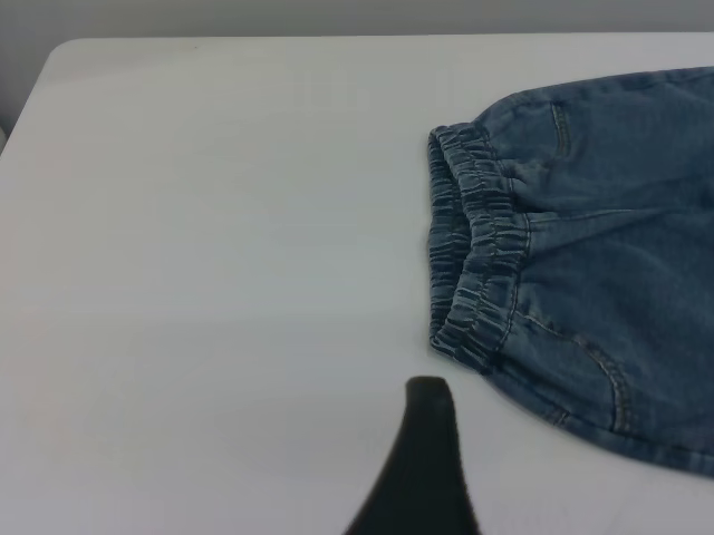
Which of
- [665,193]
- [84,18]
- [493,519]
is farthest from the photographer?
[84,18]

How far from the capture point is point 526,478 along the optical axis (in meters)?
0.428

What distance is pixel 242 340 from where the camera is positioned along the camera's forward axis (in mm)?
493

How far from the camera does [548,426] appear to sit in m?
0.448

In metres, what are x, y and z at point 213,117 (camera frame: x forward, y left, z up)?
(0.639, 0.141, 0.148)

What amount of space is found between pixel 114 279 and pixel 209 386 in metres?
0.127

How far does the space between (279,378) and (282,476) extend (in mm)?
69

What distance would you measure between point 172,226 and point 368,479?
26.6 cm

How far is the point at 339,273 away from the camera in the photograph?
527mm

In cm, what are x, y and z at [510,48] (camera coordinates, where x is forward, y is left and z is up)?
(68.8, -14.6, 22.8)

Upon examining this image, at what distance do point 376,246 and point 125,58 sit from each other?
355 millimetres

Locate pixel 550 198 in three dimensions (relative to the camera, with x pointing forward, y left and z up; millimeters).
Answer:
(544, -148, 61)

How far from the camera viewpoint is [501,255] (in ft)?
1.652

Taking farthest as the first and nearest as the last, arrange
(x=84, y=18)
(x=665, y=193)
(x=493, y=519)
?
(x=84, y=18) > (x=665, y=193) > (x=493, y=519)

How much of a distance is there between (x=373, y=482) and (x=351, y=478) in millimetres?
14

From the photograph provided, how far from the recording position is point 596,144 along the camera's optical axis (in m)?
0.589

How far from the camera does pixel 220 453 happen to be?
0.443 meters

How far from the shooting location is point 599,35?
69.5cm

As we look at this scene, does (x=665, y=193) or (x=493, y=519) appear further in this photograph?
(x=665, y=193)

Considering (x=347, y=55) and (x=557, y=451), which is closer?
(x=557, y=451)

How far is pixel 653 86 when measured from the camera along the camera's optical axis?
63.5cm

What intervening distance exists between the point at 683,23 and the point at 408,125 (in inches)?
13.92
